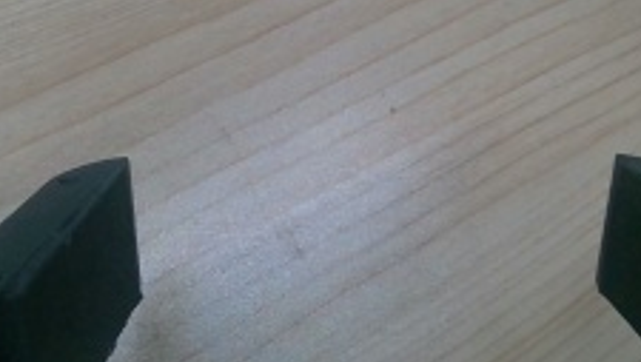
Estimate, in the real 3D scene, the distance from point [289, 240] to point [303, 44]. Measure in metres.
Around 0.052 m, point to point.

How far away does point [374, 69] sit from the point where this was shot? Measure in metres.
About 0.156 m.

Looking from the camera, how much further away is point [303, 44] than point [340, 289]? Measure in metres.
Around 0.021 m, I think.

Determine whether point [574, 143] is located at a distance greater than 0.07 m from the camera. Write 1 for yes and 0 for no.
1

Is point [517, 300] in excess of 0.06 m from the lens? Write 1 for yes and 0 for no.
1

